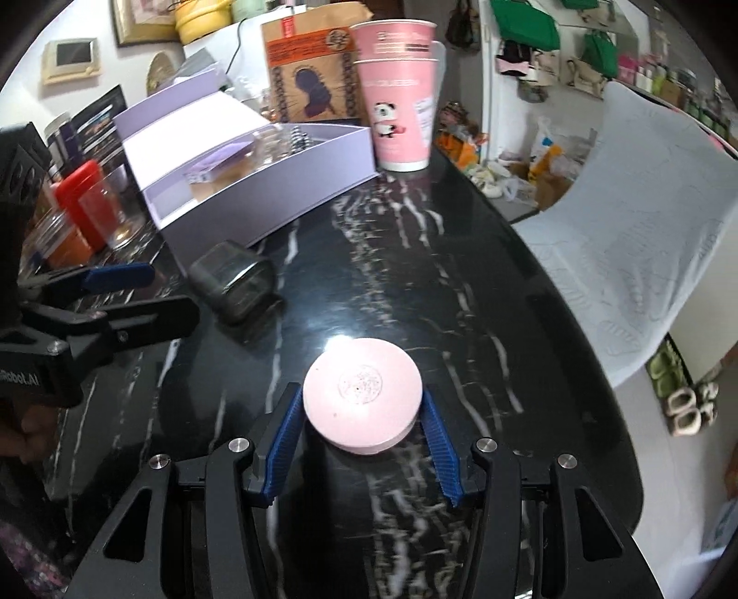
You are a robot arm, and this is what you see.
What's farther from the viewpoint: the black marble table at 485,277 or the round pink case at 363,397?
black marble table
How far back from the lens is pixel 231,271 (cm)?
15.3
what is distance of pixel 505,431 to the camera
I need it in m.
0.111
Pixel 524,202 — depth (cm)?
152.2
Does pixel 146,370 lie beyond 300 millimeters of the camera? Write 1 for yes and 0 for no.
0
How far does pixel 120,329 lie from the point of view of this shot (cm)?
7.5
